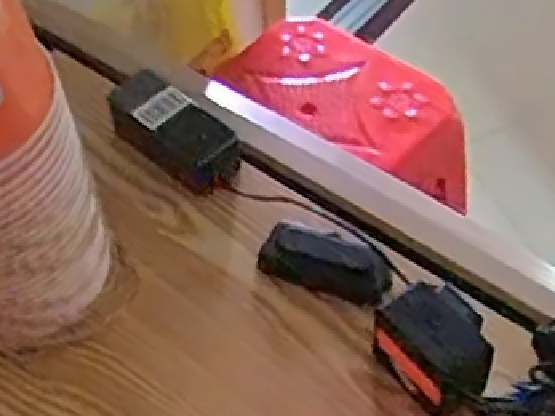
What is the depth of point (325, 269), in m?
0.745
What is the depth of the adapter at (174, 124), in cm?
84.1
